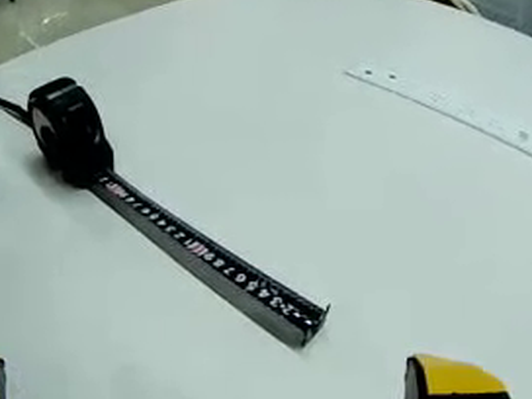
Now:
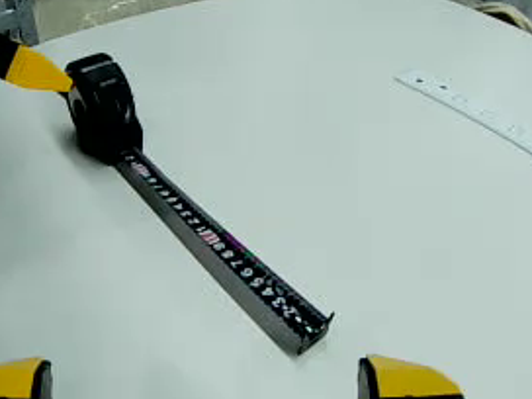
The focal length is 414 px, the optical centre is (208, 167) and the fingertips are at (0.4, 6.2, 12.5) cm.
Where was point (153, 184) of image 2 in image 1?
[132, 203]
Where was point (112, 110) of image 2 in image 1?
[83, 134]
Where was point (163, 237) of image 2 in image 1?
[148, 252]
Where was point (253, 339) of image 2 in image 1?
[251, 336]
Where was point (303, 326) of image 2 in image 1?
[302, 320]
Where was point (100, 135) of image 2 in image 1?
[72, 160]
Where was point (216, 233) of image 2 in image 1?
[203, 244]
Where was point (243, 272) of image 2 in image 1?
[237, 278]
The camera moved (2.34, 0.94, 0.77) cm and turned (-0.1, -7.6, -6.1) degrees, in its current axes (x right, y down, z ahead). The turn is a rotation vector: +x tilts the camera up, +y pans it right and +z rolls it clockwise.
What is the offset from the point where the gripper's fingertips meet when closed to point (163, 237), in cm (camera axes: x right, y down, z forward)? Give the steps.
Same point in image 1: (148, 252)
Lens distortion: small
With the camera's turn undone = (148, 252) rotated by (0.1, 7.6, 6.1) degrees = (195, 246)
Disparity in x = 195 − 163 = 32 px
Pixels from centre = 195 − 208 = -13 px
Depth = (focal length × move right − pixels from centre × move ahead) ÷ disparity = (414 × 2.34 − (-13) × 0.77) ÷ 32 = (968.76 − (-10.01)) ÷ 32 = 978.77 ÷ 32 = 30.6 cm
Right of the camera = (x − centre x) × depth ÷ focal length = (163 − 208) × 30.6 ÷ 414 = -3.3 cm
Down from the camera = (y − centre y) × depth ÷ focal length = (237 − 167) × 30.6 ÷ 414 = 5.2 cm
From the fingertips = (right, down, depth) − fingertips = (-3.3, 5.2, 30.6) − (0.4, 6.2, 12.5) = (-3.7, -1.0, 18.1) cm
Between the fingers? no
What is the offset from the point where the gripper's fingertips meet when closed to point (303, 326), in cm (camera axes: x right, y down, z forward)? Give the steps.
Same point in image 1: (302, 320)
Lens distortion: noticeable, but triangulation still works here
With the camera's turn undone = (302, 320) rotated by (0.1, 7.6, 6.1) degrees = (344, 337)
Disparity in x = 344 − 303 = 41 px
Pixels from centre = 344 − 208 = 136 px
Depth = (focal length × move right − pixels from centre × move ahead) ÷ disparity = (414 × 2.34 − 136 × 0.77) ÷ 41 = (968.76 − 104.72) ÷ 41 = 864.04 ÷ 41 = 21.1 cm
Right of the camera ≈ 5.2 cm
Down from the camera ≈ 8.7 cm
From the fingertips = (right, down, depth) − fingertips = (5.2, 8.7, 21.1) − (0.4, 6.2, 12.5) = (4.8, 2.5, 8.6) cm
Between the fingers? no
